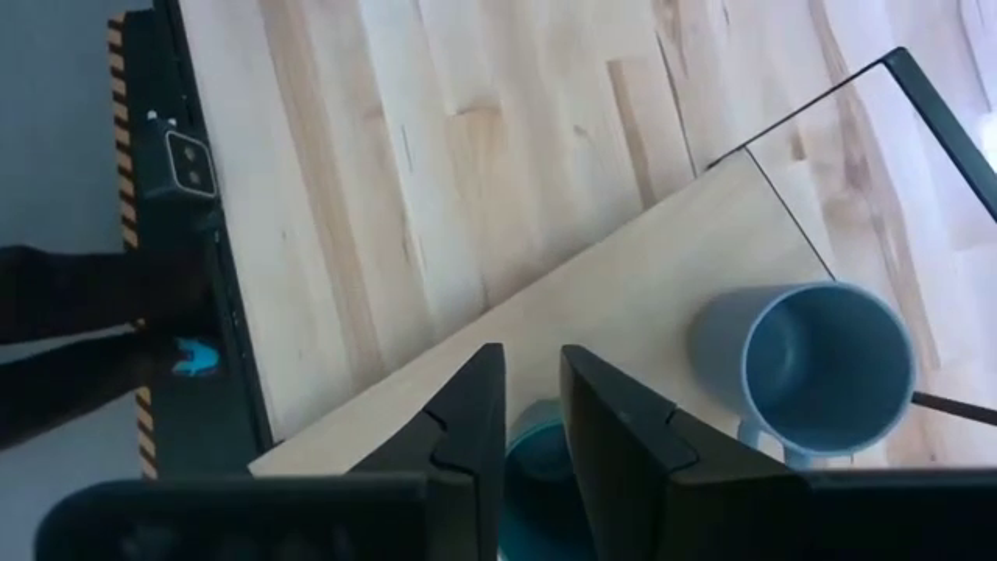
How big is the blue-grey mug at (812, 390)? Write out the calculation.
Real span ≈ 8.7 cm
Edges: (781, 286), (833, 456)
Span in pixels = √((833 − 781)² + (456 − 286)²) = 178 px
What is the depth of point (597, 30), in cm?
39.5
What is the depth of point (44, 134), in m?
1.23
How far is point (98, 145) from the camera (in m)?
1.22
